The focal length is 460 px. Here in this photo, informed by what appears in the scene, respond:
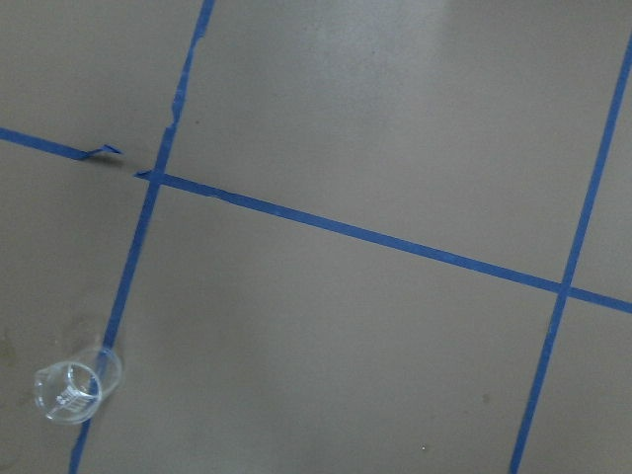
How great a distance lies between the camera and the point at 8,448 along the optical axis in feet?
1.319

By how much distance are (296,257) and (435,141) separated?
17.0cm

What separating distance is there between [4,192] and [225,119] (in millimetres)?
202

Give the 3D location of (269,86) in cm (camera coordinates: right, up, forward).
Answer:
(-4.4, 13.6, 41.6)

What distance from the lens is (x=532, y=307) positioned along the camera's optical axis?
1.452 ft

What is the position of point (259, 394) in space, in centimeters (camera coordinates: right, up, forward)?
(-5.3, -14.7, 42.1)

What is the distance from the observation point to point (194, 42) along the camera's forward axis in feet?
1.343

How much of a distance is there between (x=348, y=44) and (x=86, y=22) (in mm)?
233

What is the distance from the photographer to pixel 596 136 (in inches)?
17.50

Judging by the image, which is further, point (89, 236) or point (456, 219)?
point (456, 219)

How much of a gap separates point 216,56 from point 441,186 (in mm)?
239

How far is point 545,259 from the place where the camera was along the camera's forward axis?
443 millimetres

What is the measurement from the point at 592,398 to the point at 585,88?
0.305 metres

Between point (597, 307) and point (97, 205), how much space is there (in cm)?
48.3

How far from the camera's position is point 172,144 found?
409 mm

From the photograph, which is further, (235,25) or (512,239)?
(512,239)

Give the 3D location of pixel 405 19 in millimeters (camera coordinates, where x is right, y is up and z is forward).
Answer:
(82, 202, 425)

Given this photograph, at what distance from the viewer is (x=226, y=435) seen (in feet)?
1.375

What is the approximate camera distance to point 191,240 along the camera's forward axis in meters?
0.413

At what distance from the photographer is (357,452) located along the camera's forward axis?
43.1 cm
